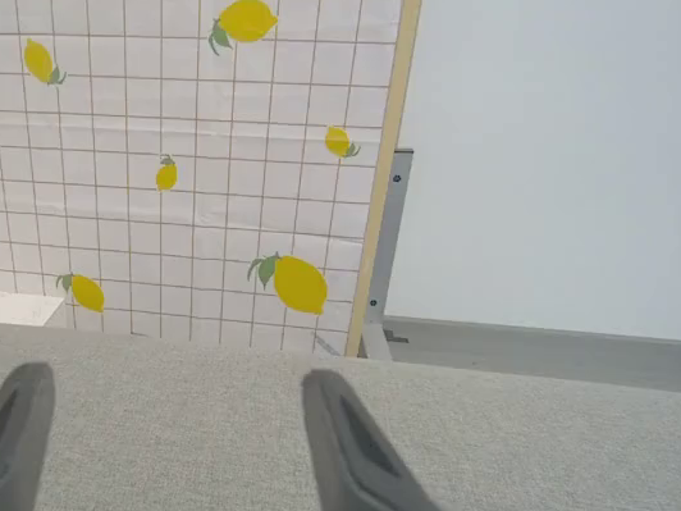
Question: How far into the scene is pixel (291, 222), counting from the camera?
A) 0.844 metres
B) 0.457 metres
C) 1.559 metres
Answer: A

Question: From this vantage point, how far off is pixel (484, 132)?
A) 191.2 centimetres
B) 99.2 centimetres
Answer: B

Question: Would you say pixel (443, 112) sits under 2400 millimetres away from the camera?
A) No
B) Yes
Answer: B

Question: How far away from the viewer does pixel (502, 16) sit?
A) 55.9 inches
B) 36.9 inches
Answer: B

